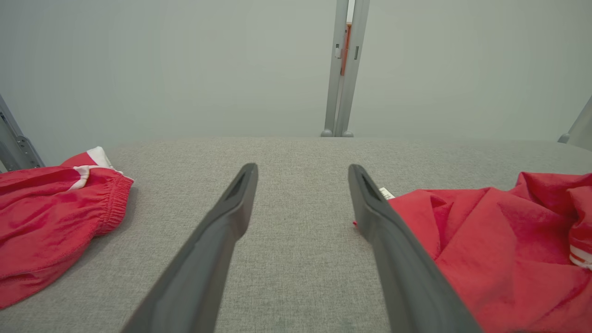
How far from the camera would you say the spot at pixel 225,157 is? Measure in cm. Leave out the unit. 35.4
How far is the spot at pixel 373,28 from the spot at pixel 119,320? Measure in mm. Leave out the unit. 732
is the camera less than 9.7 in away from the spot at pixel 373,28 Nope.
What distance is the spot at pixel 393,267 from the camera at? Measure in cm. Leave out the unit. 6.3
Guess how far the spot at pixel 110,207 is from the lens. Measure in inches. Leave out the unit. 8.6
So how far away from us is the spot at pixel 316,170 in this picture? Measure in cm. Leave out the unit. 32.4
